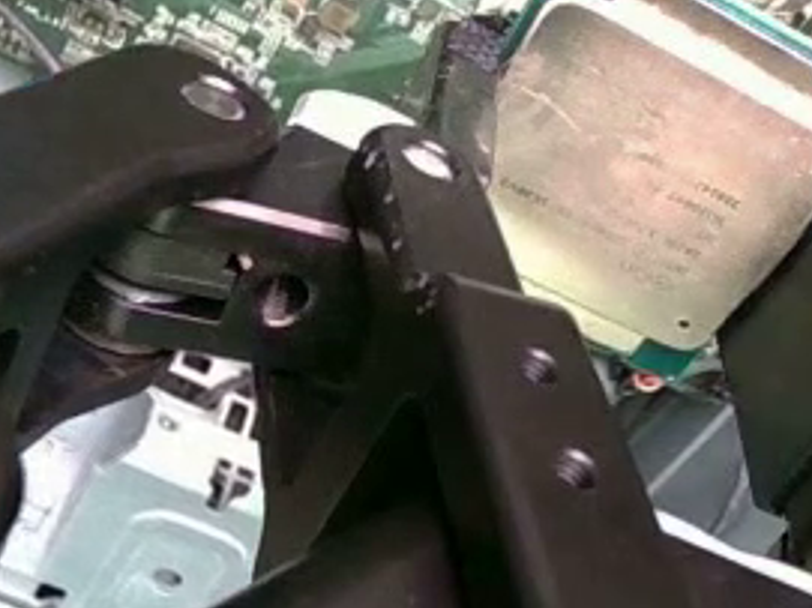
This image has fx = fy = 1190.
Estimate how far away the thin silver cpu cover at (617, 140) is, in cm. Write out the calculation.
Physical size: about 4.3 cm
Endpoints: (512, 60), (776, 262)
Size in pixels = sqrt((776 - 512)^2 + (262 - 60)^2) = 332 px
Distance = focal length * physical size / size in pixels = 1190 * 4.3 / 332 = 15.4 cm
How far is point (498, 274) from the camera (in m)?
0.105
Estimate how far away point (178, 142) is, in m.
0.101
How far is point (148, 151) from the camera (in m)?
0.098
